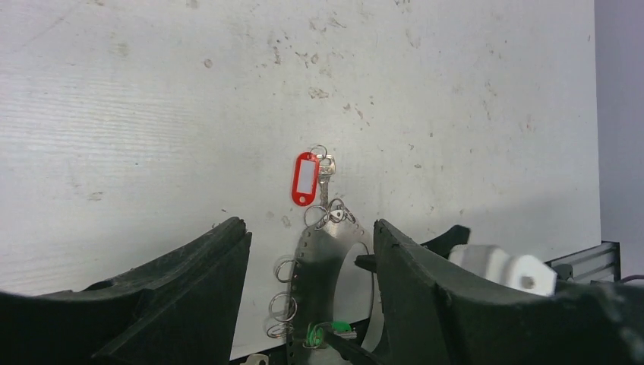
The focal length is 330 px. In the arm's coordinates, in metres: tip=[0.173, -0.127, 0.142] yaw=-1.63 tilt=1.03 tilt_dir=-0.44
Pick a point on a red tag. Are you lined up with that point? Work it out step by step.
Red tag: pixel (307, 163)
Spot straight below the gripper: (225, 212)
Offset right in the picture ≈ 0.072 m
Offset up in the picture ≈ 0.043 m
Picture right, in the arm's axes = (cos(yaw), sin(yaw)) = (cos(-1.63), sin(-1.63)) = (-0.059, -0.998)
Picture up, in the arm's axes = (-sin(yaw), cos(yaw)) = (0.998, -0.059)
Move = offset right × picture right + offset up × picture up = 0.072 × (-0.059, -0.998) + 0.043 × (0.998, -0.059) = (0.039, -0.074) m
New position = tip + move = (0.173, -0.127) + (0.039, -0.074) = (0.212, -0.201) m
Length of the move = √(0.039² + (-0.074)²) = 0.084 m
Lined up (within 0.02 m)? 0.084 ≥ 0.02, so no
